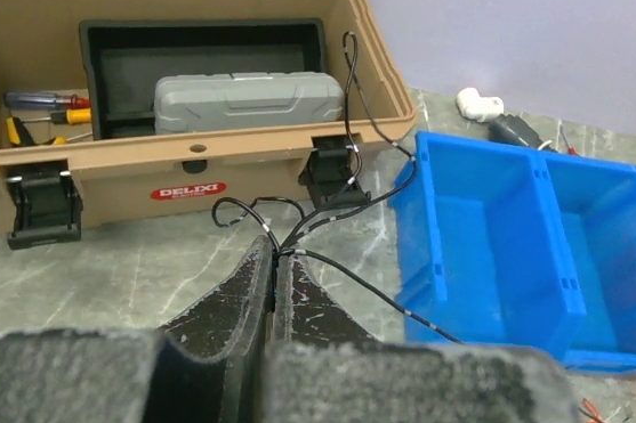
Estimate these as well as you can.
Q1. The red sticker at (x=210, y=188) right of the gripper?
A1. Nope.

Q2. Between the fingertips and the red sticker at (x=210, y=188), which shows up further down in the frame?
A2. The fingertips.

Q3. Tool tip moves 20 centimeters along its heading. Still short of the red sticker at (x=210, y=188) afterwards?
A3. Yep.

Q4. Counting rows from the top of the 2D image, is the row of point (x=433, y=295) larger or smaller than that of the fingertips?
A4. Larger.

